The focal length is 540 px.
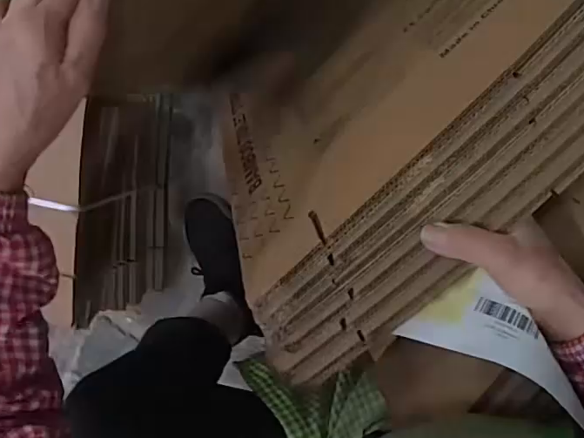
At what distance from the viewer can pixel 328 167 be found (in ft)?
1.32

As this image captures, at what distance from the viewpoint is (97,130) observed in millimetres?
625

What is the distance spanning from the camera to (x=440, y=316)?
0.36 m

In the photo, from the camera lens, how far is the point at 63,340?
943 mm

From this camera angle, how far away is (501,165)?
32.9cm

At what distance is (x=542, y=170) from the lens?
0.33 metres

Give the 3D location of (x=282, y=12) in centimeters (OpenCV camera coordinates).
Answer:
(-1.4, -29.1, 71.8)

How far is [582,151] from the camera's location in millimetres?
321

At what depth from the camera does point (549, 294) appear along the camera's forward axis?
1.055 ft

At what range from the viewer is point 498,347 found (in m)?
0.32
